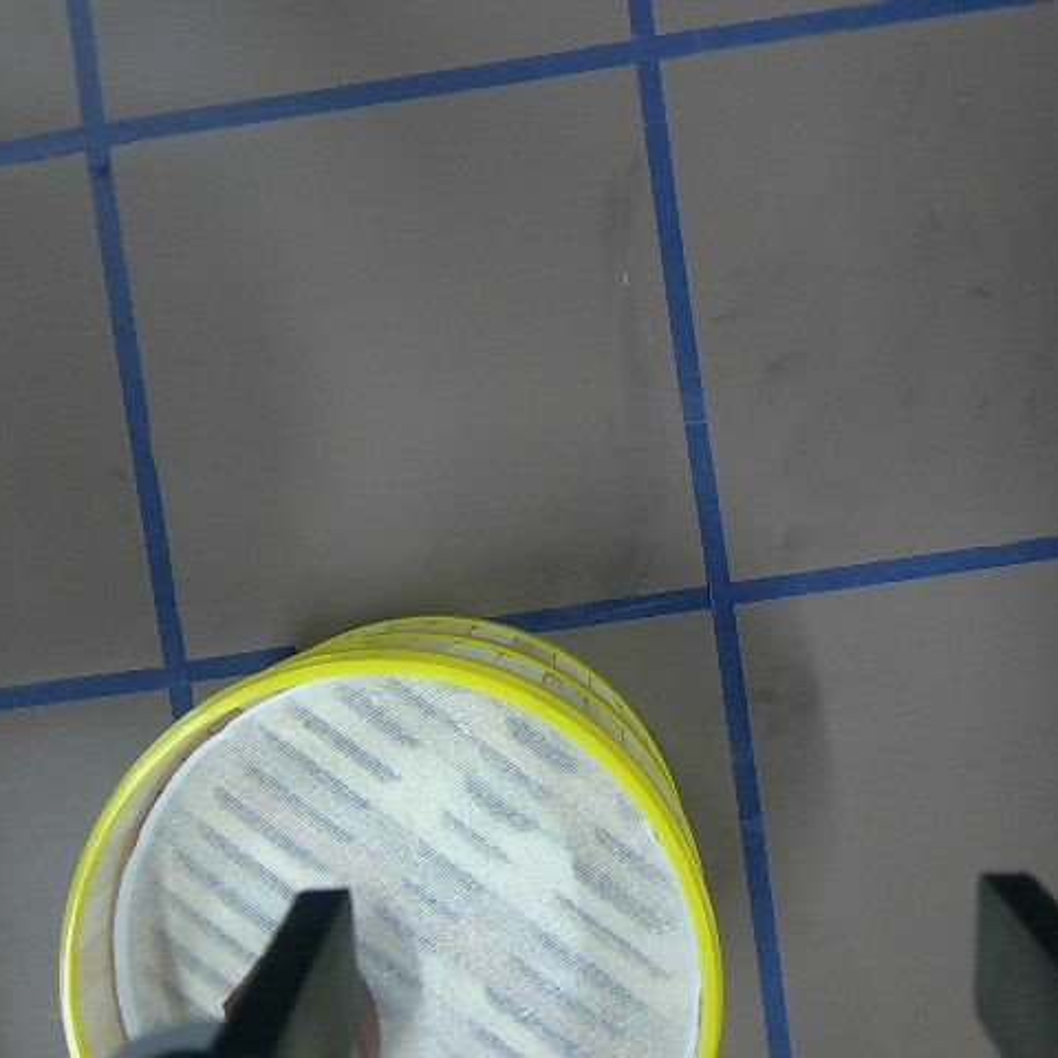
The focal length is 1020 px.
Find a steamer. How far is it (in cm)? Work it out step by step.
Position in the image: (391, 862)
Edges: (89, 838), (691, 838)
Apparent size = 691 - 89 = 602 px
Real size ≈ 19.9 cm
Depth = focal length * real size / apparent size = 1020 * 19.9 / 602 = 33.7 cm
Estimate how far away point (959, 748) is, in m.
0.453
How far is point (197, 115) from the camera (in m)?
0.444
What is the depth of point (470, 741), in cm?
36.8
